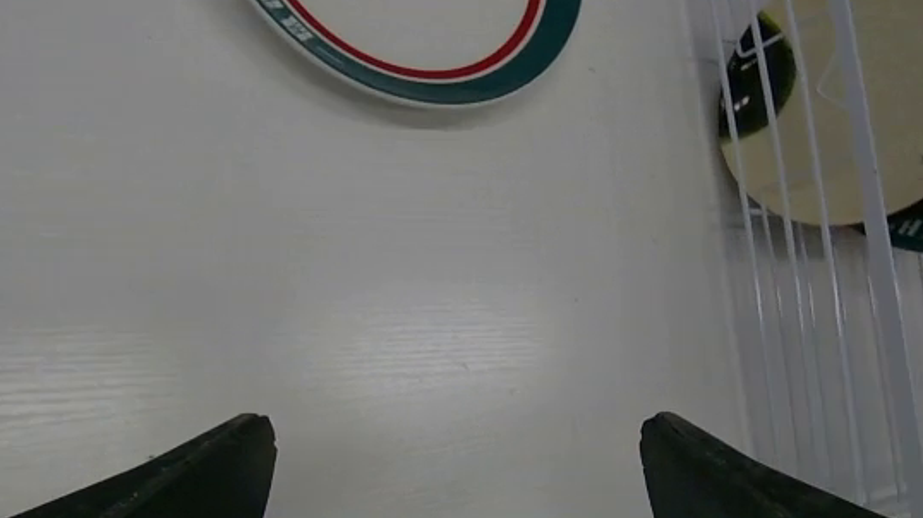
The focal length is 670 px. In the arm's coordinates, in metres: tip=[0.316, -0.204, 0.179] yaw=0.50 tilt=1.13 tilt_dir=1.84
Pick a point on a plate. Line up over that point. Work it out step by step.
Plate: at (431, 19)
Going straight down, the gripper lands at: (311, 456)
Offset right in the image ≈ 0.049 m
Offset up in the image ≈ 0.221 m
Image right, in the arm's axes = (cos(yaw), sin(yaw)) = (cos(0.50), sin(0.50)) = (0.878, 0.479)
Image up, in the arm's axes = (-sin(yaw), cos(yaw)) = (-0.479, 0.878)
Move = offset right × image right + offset up × image up = 0.049 × (0.878, 0.479) + 0.221 × (-0.479, 0.878) = (-0.063, 0.218) m
Goal = tip + move = (0.316, -0.204) + (-0.063, 0.218) = (0.253, 0.014) m
Length of the move = √((-0.063)² + 0.218²) = 0.227 m
Lined up already (within 0.02 m)? 0.227 ≥ 0.02, so no
